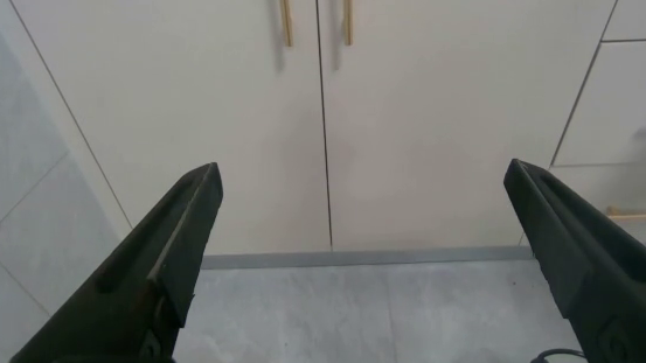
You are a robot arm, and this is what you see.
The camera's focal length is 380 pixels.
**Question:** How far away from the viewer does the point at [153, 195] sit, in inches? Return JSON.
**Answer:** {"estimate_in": 29.1}

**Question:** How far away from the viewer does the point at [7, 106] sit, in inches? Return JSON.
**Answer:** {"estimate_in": 22.6}

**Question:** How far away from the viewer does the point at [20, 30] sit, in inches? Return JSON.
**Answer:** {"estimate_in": 22.0}

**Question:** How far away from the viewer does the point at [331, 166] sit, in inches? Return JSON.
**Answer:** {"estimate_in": 27.3}

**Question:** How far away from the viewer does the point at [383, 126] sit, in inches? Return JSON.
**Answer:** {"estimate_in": 25.3}

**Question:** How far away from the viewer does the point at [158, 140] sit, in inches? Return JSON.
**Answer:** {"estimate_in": 26.2}

